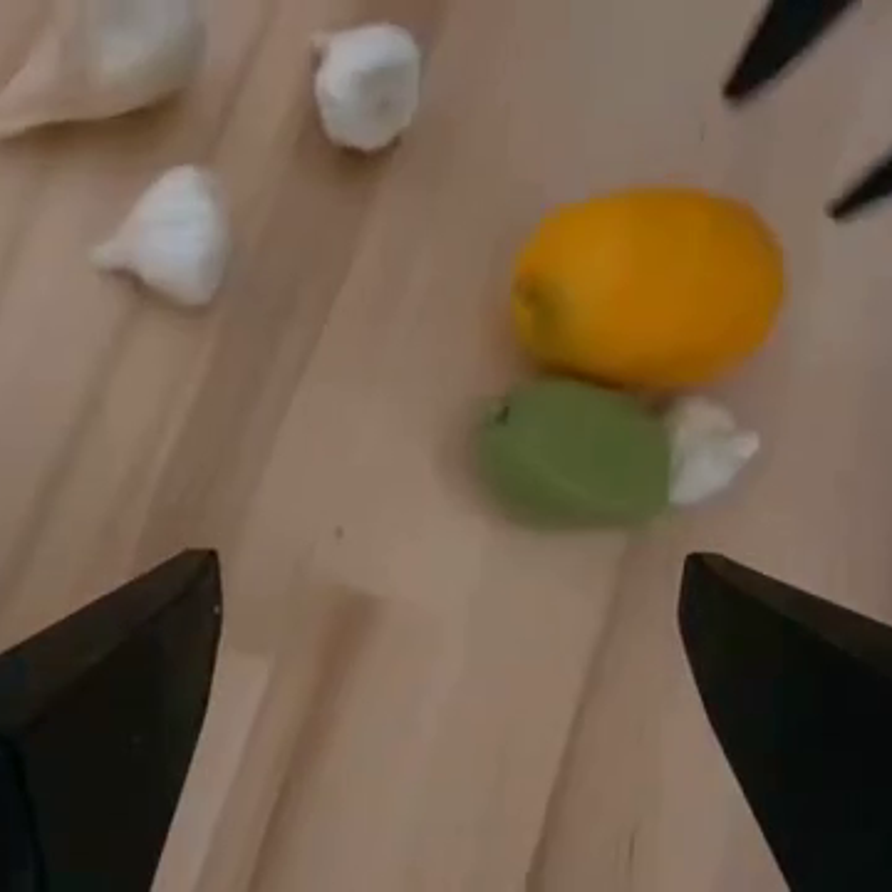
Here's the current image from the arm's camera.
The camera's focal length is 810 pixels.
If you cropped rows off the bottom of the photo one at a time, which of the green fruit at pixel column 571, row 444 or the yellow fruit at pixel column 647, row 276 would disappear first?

The green fruit.

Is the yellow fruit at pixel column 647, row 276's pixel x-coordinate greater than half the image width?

Yes.

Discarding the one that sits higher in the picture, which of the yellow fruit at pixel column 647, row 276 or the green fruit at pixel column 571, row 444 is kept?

The green fruit.

